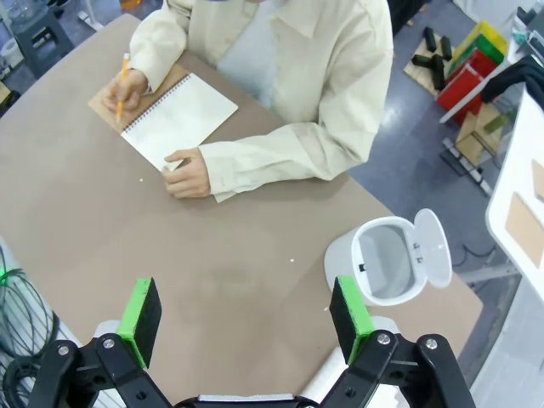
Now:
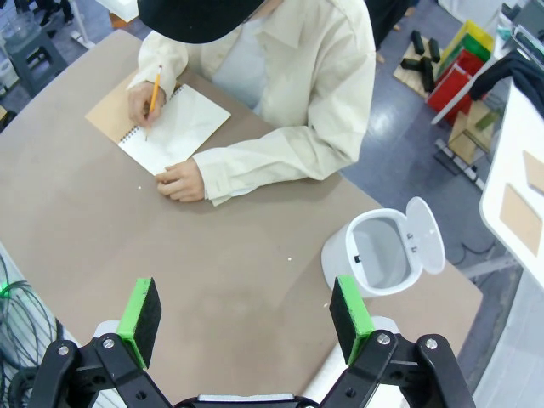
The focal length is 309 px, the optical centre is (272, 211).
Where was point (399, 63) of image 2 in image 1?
[411, 59]
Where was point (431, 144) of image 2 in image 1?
[438, 143]
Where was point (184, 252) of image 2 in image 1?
[185, 249]
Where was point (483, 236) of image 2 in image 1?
[484, 239]
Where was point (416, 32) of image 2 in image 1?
[429, 29]
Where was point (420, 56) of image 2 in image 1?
[431, 53]
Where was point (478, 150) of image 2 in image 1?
[485, 153]
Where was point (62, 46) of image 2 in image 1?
[69, 26]
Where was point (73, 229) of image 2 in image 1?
[72, 220]
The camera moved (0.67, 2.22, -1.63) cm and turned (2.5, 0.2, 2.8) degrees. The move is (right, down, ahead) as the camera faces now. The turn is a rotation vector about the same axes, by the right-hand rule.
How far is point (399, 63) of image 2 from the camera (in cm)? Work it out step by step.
In image 1: (411, 59)
Lens distortion: too large to triangulate
Estimated depth ≈ 203.2 cm
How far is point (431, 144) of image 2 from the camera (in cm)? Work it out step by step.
In image 1: (438, 143)
Lens distortion: too large to triangulate
Estimated depth ≈ 182.6 cm
